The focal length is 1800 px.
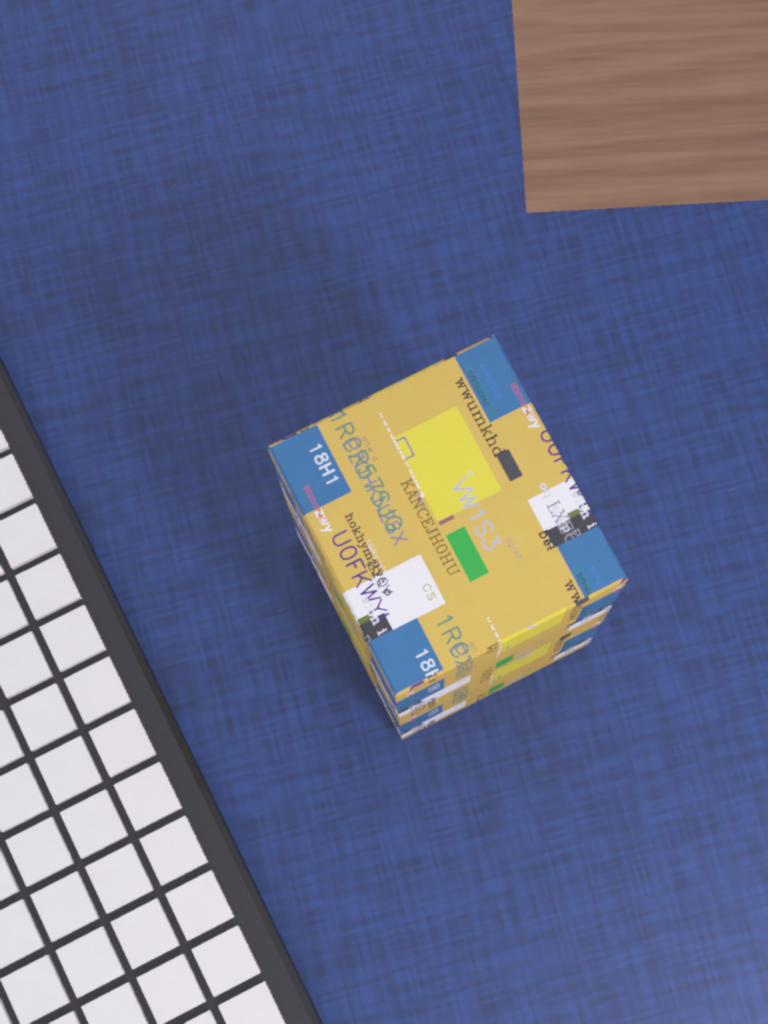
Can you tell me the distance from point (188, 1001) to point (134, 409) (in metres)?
0.197

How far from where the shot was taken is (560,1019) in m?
0.571

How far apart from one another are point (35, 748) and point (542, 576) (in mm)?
191

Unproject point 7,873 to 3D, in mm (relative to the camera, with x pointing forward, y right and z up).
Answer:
(568, -119, -114)

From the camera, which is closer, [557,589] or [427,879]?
[557,589]

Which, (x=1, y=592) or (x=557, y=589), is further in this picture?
(x=1, y=592)

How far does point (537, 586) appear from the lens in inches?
18.82

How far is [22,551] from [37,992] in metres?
0.140

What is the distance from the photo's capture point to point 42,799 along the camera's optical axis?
573 mm

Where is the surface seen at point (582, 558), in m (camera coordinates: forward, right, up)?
(0.479, 0.053, -0.012)

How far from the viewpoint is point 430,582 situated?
1.571 ft

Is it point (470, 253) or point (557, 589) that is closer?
point (557, 589)

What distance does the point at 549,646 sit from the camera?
1.778 feet

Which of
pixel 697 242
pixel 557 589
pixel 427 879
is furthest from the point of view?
pixel 697 242

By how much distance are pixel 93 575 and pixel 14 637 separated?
0.032m

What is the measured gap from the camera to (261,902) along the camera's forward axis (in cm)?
56.9

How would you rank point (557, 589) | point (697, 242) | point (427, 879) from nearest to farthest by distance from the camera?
1. point (557, 589)
2. point (427, 879)
3. point (697, 242)

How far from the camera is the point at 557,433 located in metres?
0.612

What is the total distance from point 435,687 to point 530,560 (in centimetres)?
4.6

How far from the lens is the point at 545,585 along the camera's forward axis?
0.478m

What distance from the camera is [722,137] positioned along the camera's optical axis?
633mm

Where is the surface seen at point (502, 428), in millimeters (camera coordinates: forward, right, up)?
(488, 32, 23)

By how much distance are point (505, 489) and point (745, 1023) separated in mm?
205
